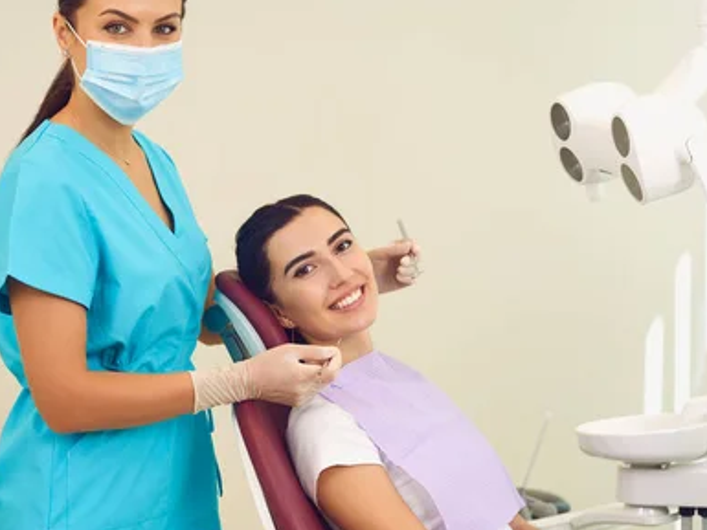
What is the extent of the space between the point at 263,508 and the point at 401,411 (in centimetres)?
24

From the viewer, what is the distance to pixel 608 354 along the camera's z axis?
3054mm

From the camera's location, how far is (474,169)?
117 inches

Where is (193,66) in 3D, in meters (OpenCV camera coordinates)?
(-0.32, -0.40, 2.82)

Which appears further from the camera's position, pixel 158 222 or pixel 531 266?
pixel 531 266

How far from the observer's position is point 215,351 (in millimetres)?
2863

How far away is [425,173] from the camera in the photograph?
295 centimetres

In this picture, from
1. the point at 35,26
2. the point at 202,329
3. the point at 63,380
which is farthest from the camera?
the point at 35,26

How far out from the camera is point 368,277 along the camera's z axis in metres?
1.78

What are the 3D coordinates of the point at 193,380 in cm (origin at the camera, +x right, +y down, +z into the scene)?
(-18, 13, 159)

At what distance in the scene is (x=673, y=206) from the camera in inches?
121

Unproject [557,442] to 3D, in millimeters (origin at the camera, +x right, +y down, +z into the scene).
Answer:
(451, 394, 3041)

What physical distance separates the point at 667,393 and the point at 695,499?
969mm

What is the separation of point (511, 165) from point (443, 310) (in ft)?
1.14

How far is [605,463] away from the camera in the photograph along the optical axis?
121 inches

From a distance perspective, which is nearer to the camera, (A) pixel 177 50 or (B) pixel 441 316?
(A) pixel 177 50

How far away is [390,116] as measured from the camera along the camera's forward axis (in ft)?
9.61

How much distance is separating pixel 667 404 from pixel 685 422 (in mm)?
951

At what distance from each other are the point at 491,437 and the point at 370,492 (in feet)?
4.82

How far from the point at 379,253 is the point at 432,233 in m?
1.05

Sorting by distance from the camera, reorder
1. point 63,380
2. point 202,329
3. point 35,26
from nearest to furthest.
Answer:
1. point 63,380
2. point 202,329
3. point 35,26

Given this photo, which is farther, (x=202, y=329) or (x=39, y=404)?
(x=202, y=329)

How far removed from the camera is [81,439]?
1643mm
